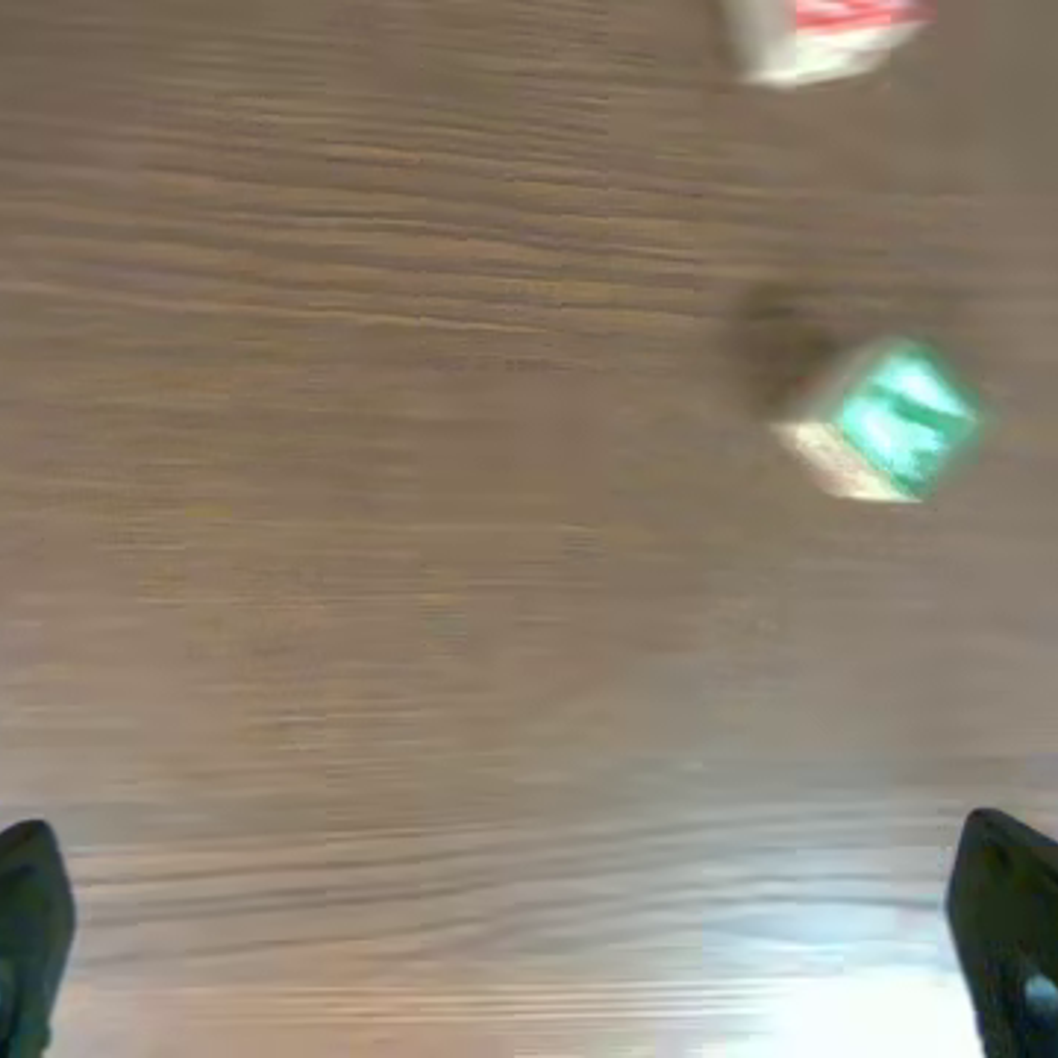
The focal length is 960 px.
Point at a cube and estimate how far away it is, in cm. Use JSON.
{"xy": [883, 421], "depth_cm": 23.4}
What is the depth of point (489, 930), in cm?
25.8
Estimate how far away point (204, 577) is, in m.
0.246
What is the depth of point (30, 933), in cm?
8.7
